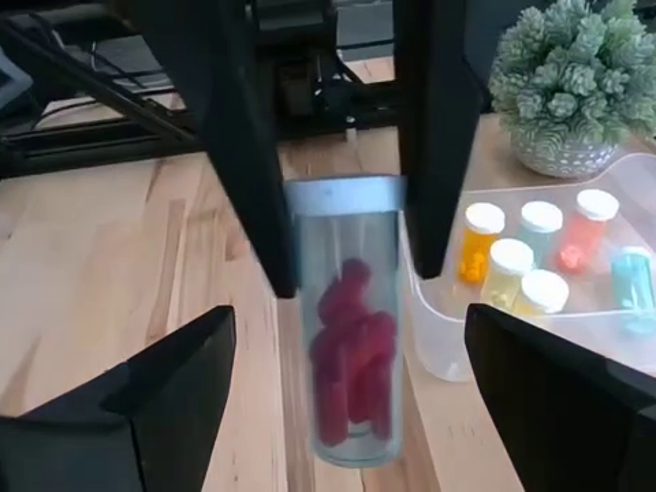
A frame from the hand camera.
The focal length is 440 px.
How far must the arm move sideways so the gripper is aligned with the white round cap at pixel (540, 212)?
right by 14.5 centimetres
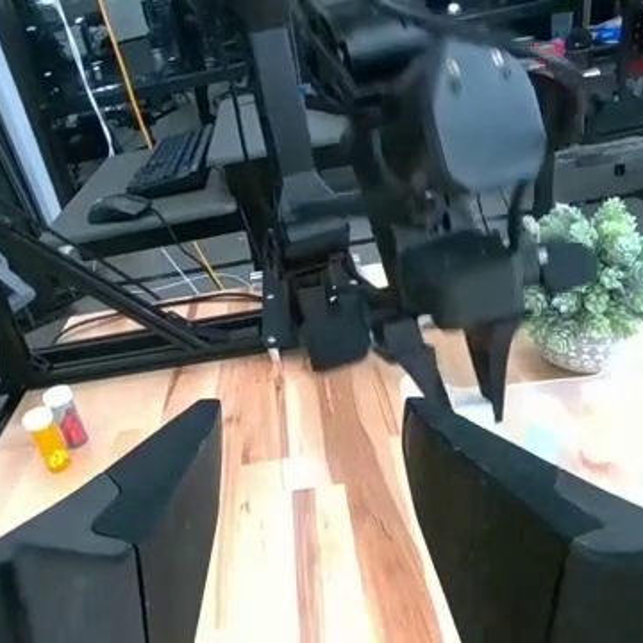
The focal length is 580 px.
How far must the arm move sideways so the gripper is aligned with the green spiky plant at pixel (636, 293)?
right by 28.3 centimetres
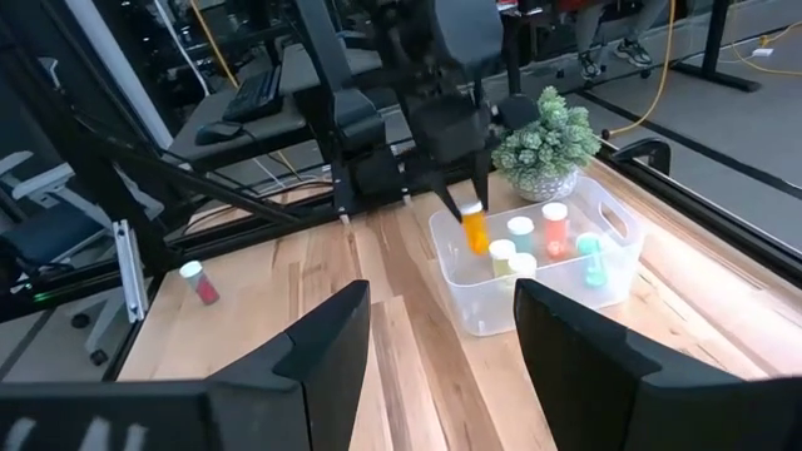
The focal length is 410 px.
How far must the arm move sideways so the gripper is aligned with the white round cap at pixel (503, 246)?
right by 8.5 centimetres
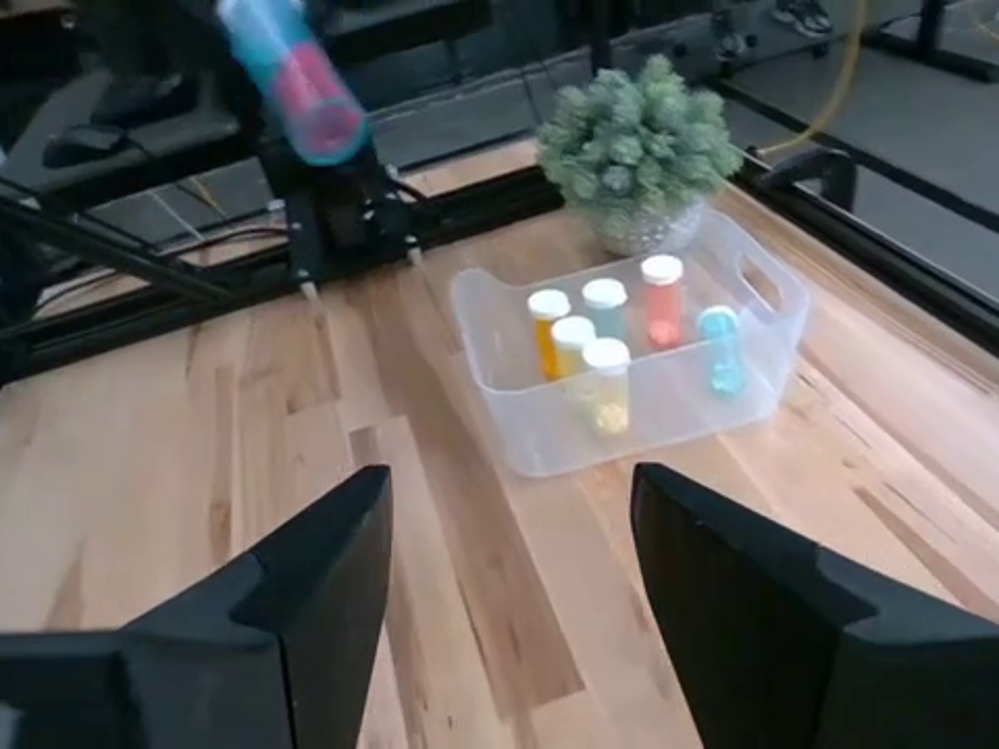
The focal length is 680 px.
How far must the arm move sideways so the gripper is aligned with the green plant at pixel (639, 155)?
right by 12.1 centimetres
